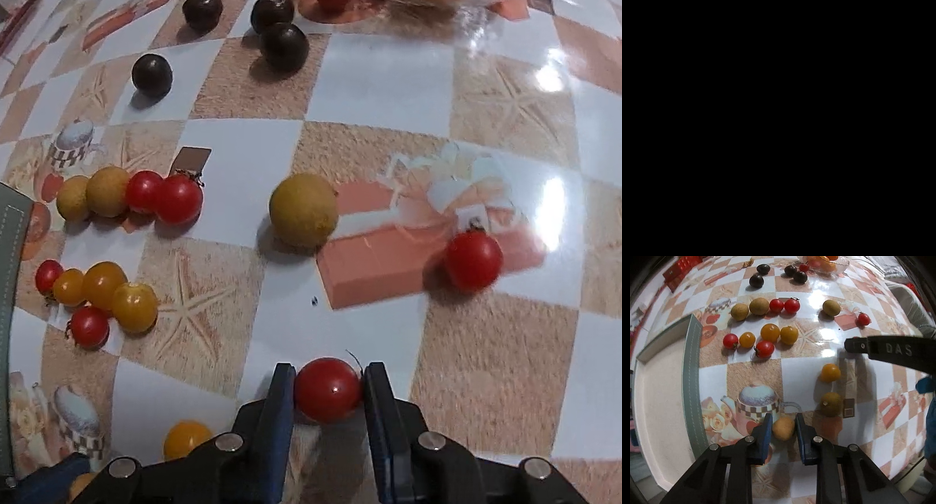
For the log: distance between the spot at <483, 117> and the red cherry tomato at <327, 390>? -> Roughly 13.6 cm.
closer one? the spot at <492, 382> / the spot at <483, 117> -> The spot at <492, 382>.
I'd like the distance from the camera to the red cherry tomato at <327, 390>. -> Depth: 10.4 cm.
The spot at <505, 297> or the spot at <307, 169>, which one's closer? -> The spot at <505, 297> sits closer.
